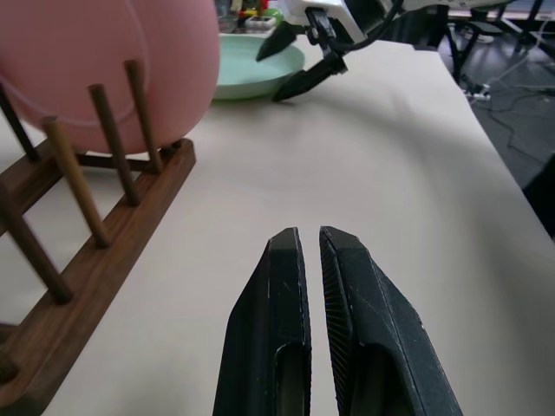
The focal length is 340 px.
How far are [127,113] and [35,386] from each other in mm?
166

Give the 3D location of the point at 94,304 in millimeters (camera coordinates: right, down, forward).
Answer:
(-94, 49, 174)

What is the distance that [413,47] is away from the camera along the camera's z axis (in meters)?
0.58

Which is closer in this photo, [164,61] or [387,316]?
[387,316]

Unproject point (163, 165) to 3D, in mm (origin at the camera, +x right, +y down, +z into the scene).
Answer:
(-86, -33, 258)

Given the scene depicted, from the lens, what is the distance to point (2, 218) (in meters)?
0.13

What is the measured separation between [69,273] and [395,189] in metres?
0.23

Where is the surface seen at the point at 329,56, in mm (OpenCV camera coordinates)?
(54, -157, 349)

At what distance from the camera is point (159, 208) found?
0.24 m

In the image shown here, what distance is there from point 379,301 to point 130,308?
0.524 ft

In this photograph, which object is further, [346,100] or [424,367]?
[346,100]

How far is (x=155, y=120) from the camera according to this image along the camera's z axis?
0.23 meters

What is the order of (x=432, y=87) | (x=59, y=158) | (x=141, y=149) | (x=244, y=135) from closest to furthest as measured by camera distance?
(x=59, y=158), (x=141, y=149), (x=244, y=135), (x=432, y=87)

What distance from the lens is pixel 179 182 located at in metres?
0.26

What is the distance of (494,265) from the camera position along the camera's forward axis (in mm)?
213

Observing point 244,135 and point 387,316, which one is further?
point 244,135

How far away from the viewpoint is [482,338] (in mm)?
175

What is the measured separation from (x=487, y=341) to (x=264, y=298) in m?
0.16

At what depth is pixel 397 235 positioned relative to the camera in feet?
0.76

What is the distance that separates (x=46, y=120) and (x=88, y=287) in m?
0.08

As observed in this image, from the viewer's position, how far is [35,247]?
145 millimetres

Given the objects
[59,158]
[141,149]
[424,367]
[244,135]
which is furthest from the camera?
[244,135]

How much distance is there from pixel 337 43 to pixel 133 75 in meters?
0.21
